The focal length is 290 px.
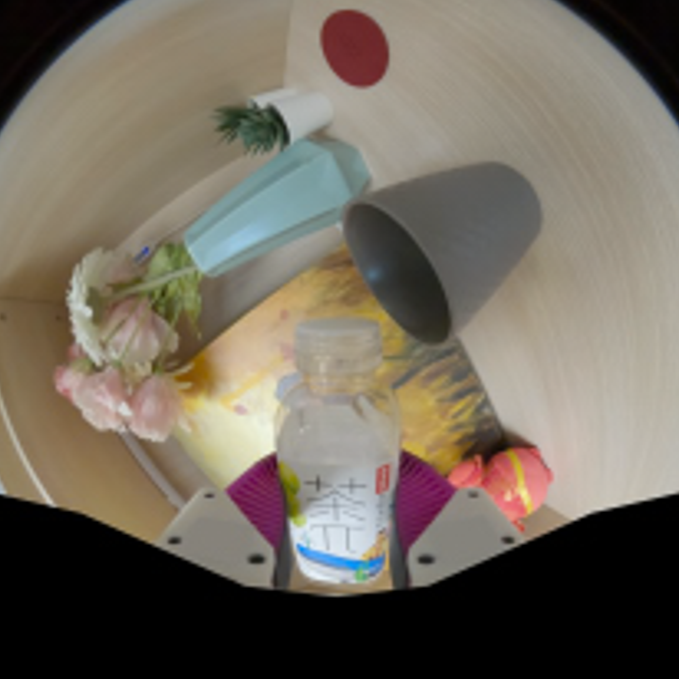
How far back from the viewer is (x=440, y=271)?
0.326ft

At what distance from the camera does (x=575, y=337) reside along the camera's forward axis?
160 mm

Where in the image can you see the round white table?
[561,100]

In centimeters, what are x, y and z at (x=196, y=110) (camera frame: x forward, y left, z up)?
(21.9, 16.7, 26.7)

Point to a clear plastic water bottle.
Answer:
(334, 456)

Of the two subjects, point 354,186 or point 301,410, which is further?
point 354,186

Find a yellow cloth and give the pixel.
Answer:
(298, 314)

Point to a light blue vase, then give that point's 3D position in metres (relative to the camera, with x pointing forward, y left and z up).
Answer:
[248, 206], at (0.234, 0.083, 0.122)

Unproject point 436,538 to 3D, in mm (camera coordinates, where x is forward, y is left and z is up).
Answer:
(71, -31, -64)

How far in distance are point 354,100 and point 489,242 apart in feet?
0.690

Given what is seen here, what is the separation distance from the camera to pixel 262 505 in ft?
0.311

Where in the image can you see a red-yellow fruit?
(509,476)

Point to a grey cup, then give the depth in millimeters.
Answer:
[449,242], 102 millimeters

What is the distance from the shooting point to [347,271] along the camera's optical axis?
31.3 centimetres

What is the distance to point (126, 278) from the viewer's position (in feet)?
0.856

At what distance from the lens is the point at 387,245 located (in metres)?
0.169

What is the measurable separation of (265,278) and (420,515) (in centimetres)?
35.1

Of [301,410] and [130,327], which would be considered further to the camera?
[130,327]

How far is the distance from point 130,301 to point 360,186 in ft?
0.874

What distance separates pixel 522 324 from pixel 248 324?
28.5 centimetres

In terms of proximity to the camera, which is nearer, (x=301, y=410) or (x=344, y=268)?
(x=301, y=410)

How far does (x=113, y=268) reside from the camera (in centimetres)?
23.6

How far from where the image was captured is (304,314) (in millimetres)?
320
